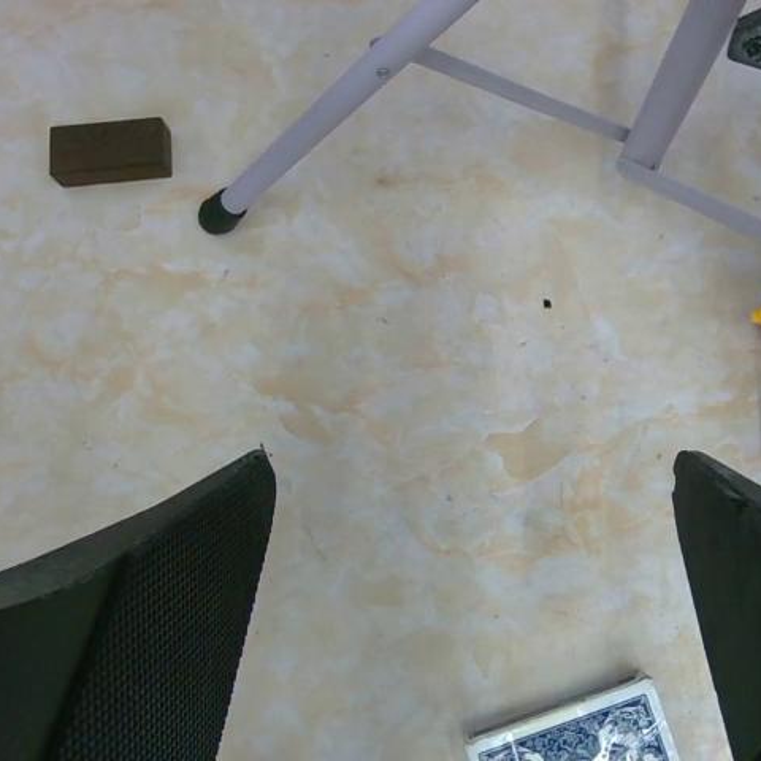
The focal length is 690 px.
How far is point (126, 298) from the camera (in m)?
0.360
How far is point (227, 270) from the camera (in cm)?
36.7
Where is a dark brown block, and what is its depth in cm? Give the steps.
Position in the image: (110, 151)
Edge pixels: (50, 157), (170, 147)
Span in pixels = sqrt((170 - 50)^2 + (157 - 147)^2) = 120 px
Actual span ≈ 6.4 cm
Distance = focal length * actual span / span in pixels = 690 * 6.4 / 120 = 36.8 cm
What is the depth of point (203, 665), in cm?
10.9
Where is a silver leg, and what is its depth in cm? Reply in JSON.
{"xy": [246, 189], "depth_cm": 34.6}
